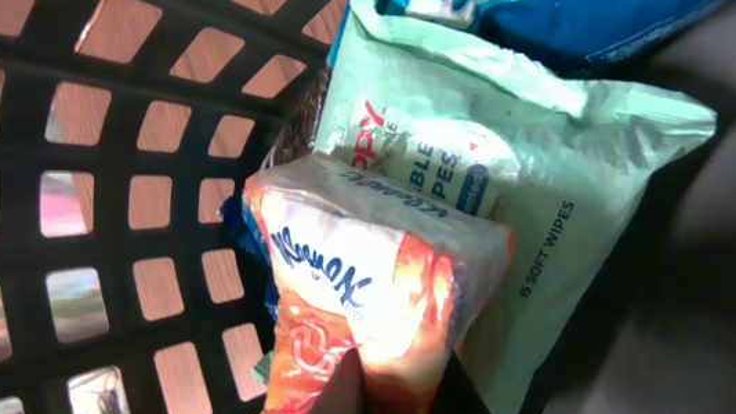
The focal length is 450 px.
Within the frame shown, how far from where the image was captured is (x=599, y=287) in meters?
0.111

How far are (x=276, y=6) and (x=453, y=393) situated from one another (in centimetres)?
9.7

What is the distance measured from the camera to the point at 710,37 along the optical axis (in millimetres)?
93

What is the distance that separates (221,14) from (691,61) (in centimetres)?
10.9

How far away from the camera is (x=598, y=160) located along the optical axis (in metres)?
0.088

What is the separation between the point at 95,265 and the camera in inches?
5.38

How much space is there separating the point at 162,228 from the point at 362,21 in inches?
3.71

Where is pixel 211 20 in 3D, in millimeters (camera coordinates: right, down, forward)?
(-38, -46, 112)

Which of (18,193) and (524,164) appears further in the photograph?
(18,193)

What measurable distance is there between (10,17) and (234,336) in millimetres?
107

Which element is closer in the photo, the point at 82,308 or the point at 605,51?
the point at 605,51

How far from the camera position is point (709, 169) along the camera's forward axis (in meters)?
0.095

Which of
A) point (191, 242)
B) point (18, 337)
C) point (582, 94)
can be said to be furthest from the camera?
point (191, 242)

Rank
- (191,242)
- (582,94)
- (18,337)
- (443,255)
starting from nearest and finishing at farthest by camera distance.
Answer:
(443,255)
(582,94)
(18,337)
(191,242)

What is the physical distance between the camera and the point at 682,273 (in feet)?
0.326

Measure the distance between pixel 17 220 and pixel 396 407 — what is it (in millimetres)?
114

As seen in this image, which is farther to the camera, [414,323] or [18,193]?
[18,193]

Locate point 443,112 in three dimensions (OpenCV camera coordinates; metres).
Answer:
(0.017, -0.021, 0.098)

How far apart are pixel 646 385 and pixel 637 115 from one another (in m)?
0.067

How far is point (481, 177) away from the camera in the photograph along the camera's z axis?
9.6cm

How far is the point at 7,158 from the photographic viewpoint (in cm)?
11.9

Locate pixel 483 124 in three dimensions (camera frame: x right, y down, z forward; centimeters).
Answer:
(2.5, -1.7, 9.4)

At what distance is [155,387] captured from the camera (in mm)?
138
